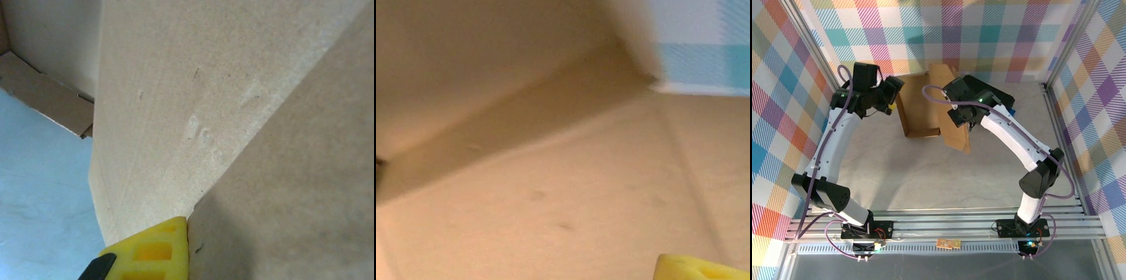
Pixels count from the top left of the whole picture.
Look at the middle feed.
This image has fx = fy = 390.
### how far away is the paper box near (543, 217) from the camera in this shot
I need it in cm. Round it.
29

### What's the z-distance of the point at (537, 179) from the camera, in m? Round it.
0.28

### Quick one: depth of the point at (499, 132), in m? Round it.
0.30

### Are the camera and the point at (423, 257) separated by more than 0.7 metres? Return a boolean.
False

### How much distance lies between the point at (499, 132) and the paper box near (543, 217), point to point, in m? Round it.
0.07

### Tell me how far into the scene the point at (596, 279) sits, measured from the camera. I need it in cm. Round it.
29

